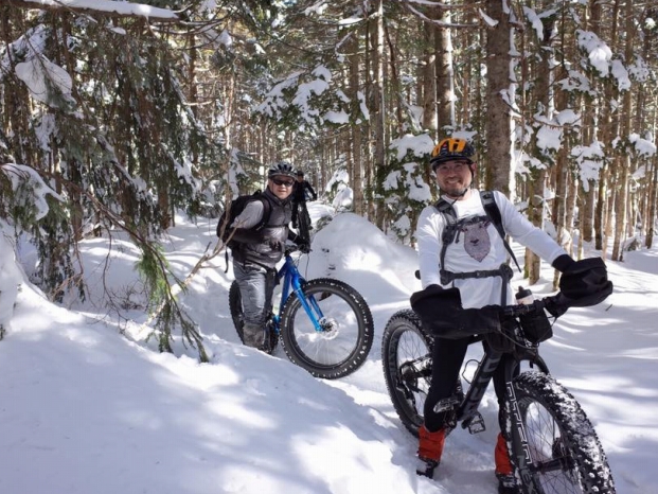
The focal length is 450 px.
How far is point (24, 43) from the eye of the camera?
4.79 meters

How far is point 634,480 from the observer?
3.11 meters

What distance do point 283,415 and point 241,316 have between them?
3214 millimetres

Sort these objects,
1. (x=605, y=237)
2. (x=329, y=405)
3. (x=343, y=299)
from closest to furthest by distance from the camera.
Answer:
(x=329, y=405), (x=343, y=299), (x=605, y=237)

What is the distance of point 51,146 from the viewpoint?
534cm

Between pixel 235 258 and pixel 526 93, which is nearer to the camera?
pixel 235 258

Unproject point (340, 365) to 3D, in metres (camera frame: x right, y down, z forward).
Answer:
(0.13, 1.35, 5.14)

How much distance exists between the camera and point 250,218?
16.9 feet

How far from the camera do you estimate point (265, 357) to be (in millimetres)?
4069

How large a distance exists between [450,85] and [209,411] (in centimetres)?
864

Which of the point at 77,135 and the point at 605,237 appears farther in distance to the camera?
the point at 605,237

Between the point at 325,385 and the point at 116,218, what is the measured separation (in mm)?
2315

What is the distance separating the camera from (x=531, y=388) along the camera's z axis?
2679 millimetres

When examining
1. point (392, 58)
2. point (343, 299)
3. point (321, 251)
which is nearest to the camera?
point (343, 299)

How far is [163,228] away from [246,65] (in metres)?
3.90

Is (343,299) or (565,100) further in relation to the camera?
(565,100)

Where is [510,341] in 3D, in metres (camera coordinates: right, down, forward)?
(1.15, 0.60, 2.86)

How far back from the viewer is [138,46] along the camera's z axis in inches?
171

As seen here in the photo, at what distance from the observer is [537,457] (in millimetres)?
2748

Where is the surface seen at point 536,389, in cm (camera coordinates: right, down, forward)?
(121, 83, 263)

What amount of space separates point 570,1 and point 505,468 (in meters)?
11.2

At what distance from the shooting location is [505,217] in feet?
10.7

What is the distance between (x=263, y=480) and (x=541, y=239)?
234cm
